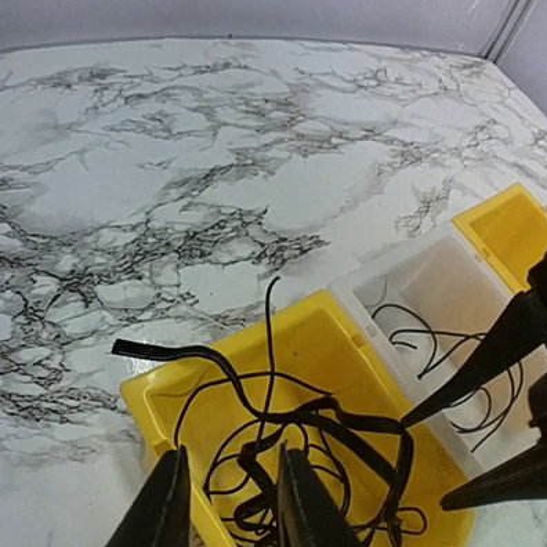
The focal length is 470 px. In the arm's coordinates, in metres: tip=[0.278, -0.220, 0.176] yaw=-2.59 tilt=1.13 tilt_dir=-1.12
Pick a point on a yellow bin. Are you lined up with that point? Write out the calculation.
Yellow bin: at (323, 350)
Spot straight below the gripper: (170, 517)
Error right in the image ≈ 0.073 m
Error up in the image ≈ 0.085 m
Image right, in the arm's axes = (cos(yaw), sin(yaw)) = (cos(-2.59), sin(-2.59)) = (-0.852, -0.524)
Image up, in the arm's axes = (-sin(yaw), cos(yaw)) = (0.524, -0.852)
Move = error right · image right + error up · image up = 0.073 · (-0.852, -0.524) + 0.085 · (0.524, -0.852) = (-0.018, -0.111) m
Goal = tip + move = (0.278, -0.220) + (-0.018, -0.111) = (0.260, -0.331) m
Distance to move = √((-0.018)² + (-0.111)²) = 0.112 m
Lined up (within 0.02 m)? 0.112 ≥ 0.02, so no
